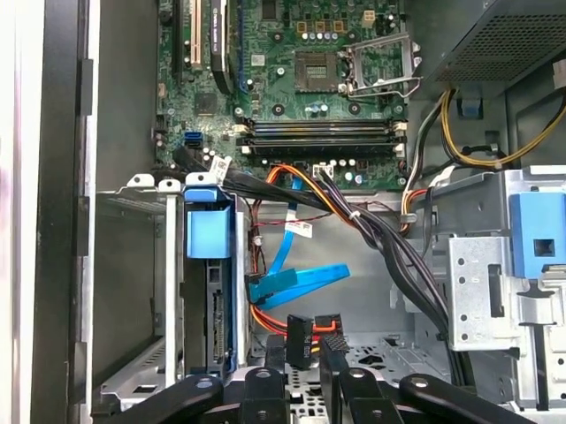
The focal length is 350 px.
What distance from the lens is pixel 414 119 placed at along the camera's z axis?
352 millimetres

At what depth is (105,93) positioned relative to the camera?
0.758 ft

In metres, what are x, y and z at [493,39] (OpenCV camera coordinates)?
(0.153, -0.127, 0.250)

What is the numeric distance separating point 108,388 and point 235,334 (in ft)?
0.253

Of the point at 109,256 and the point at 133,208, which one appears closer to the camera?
the point at 109,256

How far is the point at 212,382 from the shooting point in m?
0.105

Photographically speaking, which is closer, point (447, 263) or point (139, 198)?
point (447, 263)

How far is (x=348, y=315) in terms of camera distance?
34.7 centimetres

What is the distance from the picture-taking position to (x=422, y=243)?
0.940 feet

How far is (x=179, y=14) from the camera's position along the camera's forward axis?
34.3 cm

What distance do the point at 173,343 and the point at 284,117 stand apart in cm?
23.4

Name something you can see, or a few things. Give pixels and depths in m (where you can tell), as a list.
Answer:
- black cable connector [301, 339]
- disk [210, 292]: 0.197 m
- blue ribbon cable [296, 283]

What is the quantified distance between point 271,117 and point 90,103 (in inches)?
7.24

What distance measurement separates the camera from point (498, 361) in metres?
0.202

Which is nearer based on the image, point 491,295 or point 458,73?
point 491,295

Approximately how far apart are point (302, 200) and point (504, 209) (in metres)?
0.140

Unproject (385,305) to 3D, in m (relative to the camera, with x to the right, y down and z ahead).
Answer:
(0.103, 0.088, 0.347)

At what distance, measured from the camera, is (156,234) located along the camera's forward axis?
34.7 cm
